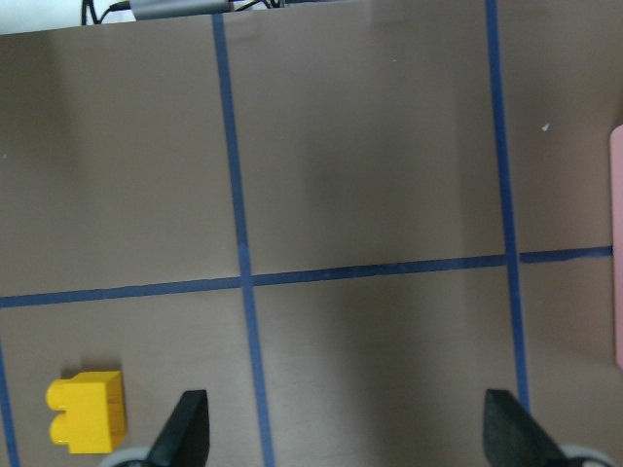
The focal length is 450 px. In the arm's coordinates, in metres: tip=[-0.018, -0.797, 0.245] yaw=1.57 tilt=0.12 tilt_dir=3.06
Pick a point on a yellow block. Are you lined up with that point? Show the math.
Yellow block: pixel (91, 423)
Spot straight below the gripper: (327, 301)
Offset right in the picture ≈ -0.209 m
Offset up in the picture ≈ -0.101 m
Picture right, in the arm's axes = (cos(yaw), sin(yaw)) = (cos(1.57), sin(1.57)) = (0.001, 1.000)
Picture up, in the arm's axes = (-sin(yaw), cos(yaw)) = (-1.000, 0.001)
Move = offset right * picture right + offset up * picture up = -0.209 * (0.001, 1.000) + (-0.101) * (-1.000, 0.001) = (0.101, -0.209) m
Goal = tip + move = (-0.018, -0.797) + (0.101, -0.209) = (0.083, -1.006) m
Distance to move = sqrt(0.101^2 + (-0.209)^2) = 0.232 m
Lined up (within 0.02 m)? 0.232 >= 0.02, so no
